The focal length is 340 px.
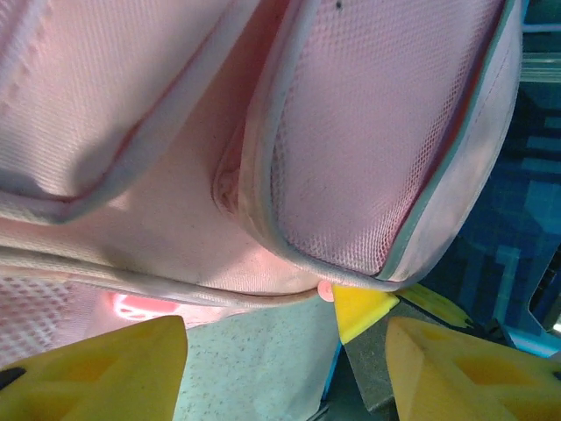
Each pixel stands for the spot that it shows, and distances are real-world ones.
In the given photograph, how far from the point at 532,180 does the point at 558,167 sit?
46mm

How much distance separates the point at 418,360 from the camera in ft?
0.24

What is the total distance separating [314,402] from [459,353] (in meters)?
0.57

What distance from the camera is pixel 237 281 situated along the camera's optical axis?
125 millimetres

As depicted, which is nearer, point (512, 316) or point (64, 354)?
point (64, 354)

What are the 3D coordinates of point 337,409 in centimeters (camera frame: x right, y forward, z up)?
(10.9, 64.2, -37.7)

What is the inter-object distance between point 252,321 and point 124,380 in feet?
0.86

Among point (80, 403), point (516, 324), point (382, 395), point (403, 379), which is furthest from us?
point (516, 324)

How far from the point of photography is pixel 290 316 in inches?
15.34

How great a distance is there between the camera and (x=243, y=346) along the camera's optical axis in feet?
1.02

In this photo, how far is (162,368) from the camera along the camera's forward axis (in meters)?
0.08

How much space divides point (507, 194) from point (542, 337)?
24.7 cm

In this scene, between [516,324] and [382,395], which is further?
[516,324]

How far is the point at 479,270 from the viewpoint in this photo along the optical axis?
2.002ft

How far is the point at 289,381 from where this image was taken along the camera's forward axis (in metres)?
0.44

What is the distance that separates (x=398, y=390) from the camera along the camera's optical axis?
0.280 feet

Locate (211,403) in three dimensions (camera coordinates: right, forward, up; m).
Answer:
(-0.058, 0.287, -0.164)

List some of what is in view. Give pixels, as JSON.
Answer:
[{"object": "backpack", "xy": [368, 150]}]
